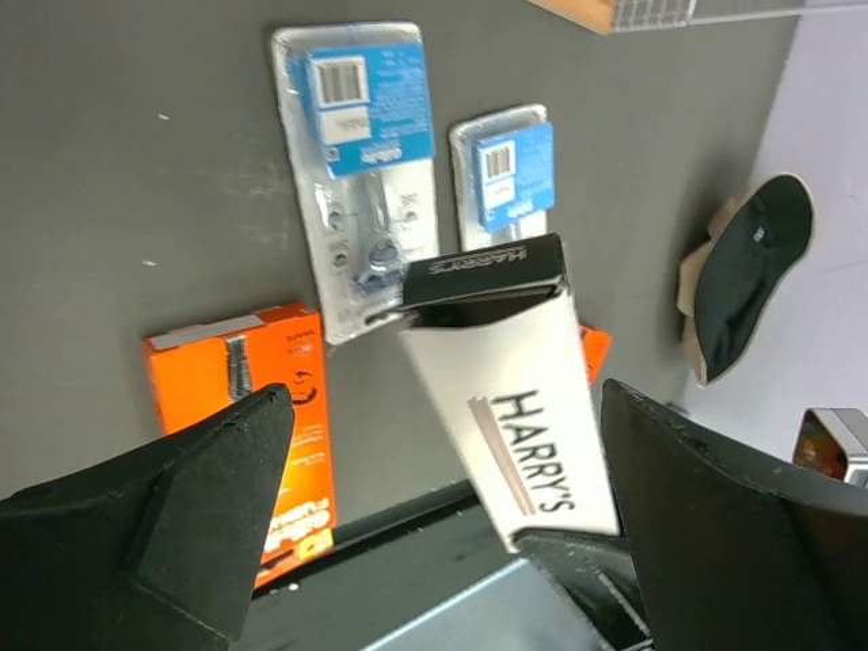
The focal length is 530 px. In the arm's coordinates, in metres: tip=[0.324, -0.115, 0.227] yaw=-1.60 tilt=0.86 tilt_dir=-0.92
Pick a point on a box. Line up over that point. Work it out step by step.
Box: pixel (490, 338)
Spot straight below the gripper: (199, 260)
Error right in the image ≈ 0.026 m
Error up in the image ≈ 0.007 m (measured in the arm's xy plane; from this camera angle, the point appears below the landing spot)
Image right, in the arm's axes = (cos(yaw), sin(yaw)) = (cos(-1.60), sin(-1.60)) = (-0.029, -1.000)
Image up, in the arm's axes = (-sin(yaw), cos(yaw)) = (1.000, -0.029)
Move = error right × image right + error up × image up = 0.026 × (-0.029, -1.000) + 0.007 × (1.000, -0.029) = (0.006, -0.026) m
Target = tip + move = (0.324, -0.115) + (0.006, -0.026) = (0.330, -0.141) m
Distance to move = √(0.006² + (-0.026)²) = 0.027 m
Lined up before the move (within 0.02 m)? 0.027 ≥ 0.02, so no
